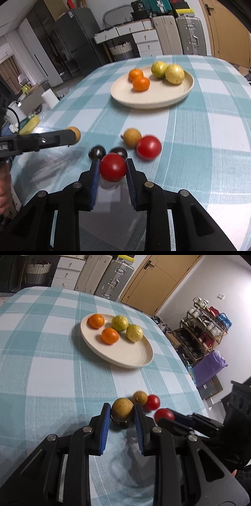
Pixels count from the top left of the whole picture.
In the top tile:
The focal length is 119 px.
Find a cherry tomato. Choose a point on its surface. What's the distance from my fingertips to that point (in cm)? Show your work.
Where the fingertips would meet: pixel (113, 166), depth ≈ 12.9 cm
Cherry tomato: pixel (112, 167), depth ≈ 10.8 cm
Forward = object depth - fingertip depth = 10.8 - 12.9 = -2.1 cm
Right of the fingertips ≈ 0.0 cm
Down from the fingertips ≈ -0.5 cm
Straight-line distance = √(forward² + right² + down²) = √((-2.1)² + 0.0² + (-0.5)²) = 2.2 cm
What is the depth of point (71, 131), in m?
0.14
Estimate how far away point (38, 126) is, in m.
0.37
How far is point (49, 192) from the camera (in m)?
0.16
